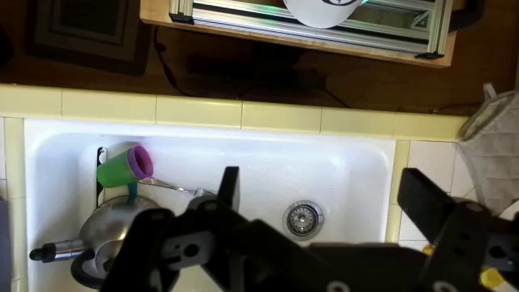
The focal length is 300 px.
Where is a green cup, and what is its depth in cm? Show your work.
Position in the image: (115, 169)
Opposite edges: (117, 154), (130, 183)
Apparent size = sqrt((130 - 117)^2 + (183 - 154)^2) = 32 px
True size ≈ 7.0 cm
Depth = focal length * true size / apparent size = 300 * 7.0 / 32 = 65.6 cm
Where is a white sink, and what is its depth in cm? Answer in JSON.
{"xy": [353, 178], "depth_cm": 76.6}
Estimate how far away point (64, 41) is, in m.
1.429
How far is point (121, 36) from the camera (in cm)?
145.5
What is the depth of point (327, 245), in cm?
9.8
